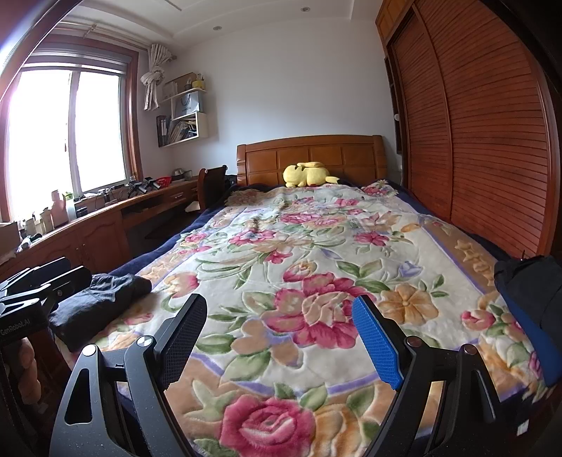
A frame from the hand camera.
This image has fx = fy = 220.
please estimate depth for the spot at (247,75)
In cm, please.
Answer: 173
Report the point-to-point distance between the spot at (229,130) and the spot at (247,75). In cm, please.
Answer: 63
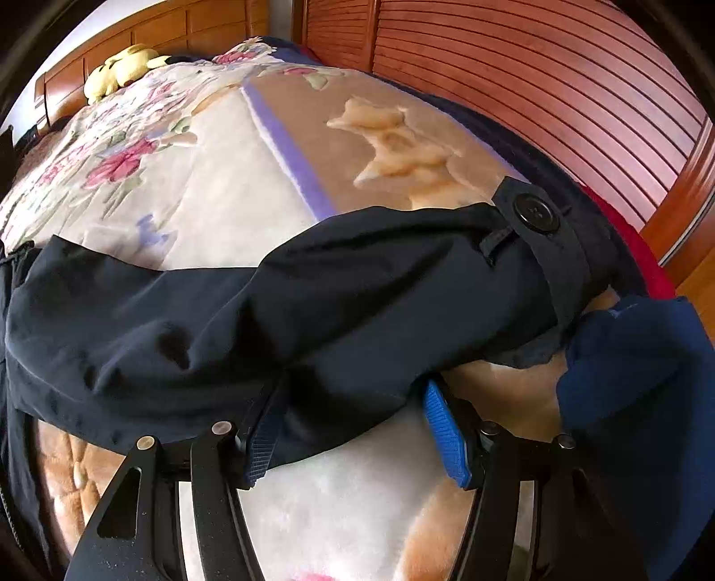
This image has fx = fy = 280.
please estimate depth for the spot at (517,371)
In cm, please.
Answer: 12
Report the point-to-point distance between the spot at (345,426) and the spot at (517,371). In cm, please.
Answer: 9
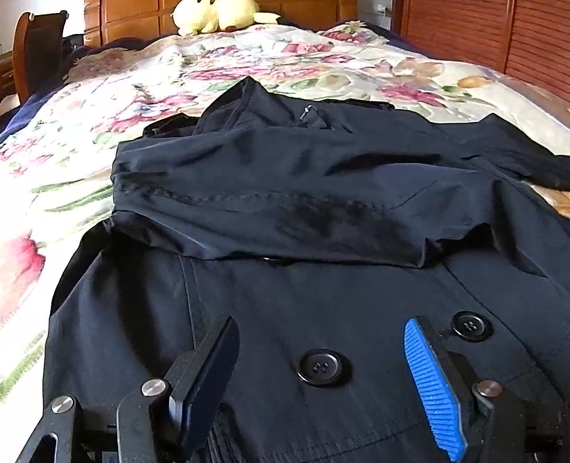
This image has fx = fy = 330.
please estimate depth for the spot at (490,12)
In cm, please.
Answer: 79
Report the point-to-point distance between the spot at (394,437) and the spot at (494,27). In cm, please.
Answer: 122
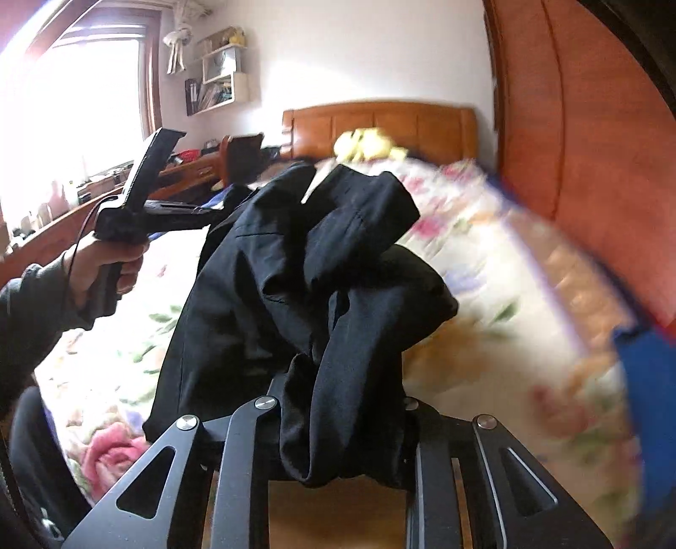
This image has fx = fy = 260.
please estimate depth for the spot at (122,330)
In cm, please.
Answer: 44
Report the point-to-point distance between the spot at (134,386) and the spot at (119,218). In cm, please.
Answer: 30
